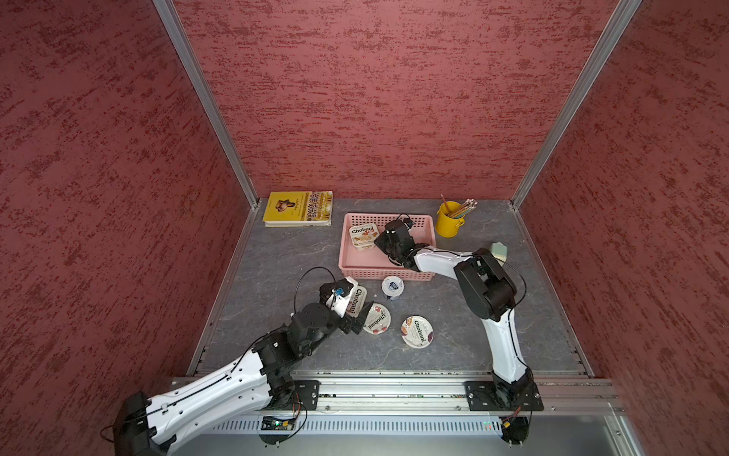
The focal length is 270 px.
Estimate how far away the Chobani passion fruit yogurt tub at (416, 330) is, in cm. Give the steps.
Actual size ~ 9.9 cm
Edge pixels: (405, 342), (428, 319)
Size in the image = sqrt((428 - 405)**2 + (342 - 319)**2) = 33 px
Distance = focal length * actual size / size in the image = 270 * 9.9 / 33 = 81.0 cm
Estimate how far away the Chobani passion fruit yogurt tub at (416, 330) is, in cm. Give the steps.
Actual size ~ 9.3 cm
Edge pixels: (405, 319), (428, 342)
Size in the image = sqrt((428 - 405)**2 + (342 - 319)**2) = 33 px
Distance = focal length * actual size / size in the image = 270 * 9.3 / 33 = 76.1 cm
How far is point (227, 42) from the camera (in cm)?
78.7
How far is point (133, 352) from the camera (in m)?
0.648
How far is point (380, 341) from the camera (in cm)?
85.3
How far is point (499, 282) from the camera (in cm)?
58.7
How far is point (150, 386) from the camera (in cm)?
69.5
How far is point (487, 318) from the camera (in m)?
0.571
